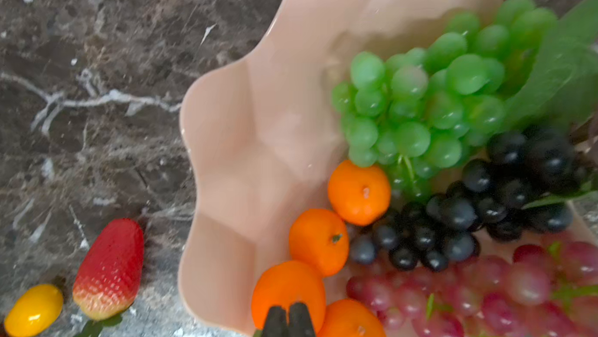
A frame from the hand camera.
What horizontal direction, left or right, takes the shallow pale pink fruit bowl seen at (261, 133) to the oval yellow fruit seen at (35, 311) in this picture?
Left

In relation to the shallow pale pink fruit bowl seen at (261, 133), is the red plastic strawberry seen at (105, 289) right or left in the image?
Left

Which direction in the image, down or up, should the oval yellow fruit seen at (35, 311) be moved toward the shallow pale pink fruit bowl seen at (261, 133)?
Up

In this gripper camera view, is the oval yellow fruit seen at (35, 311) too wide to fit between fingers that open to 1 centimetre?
Yes

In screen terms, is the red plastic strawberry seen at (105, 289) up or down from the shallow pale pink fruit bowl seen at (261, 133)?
Down

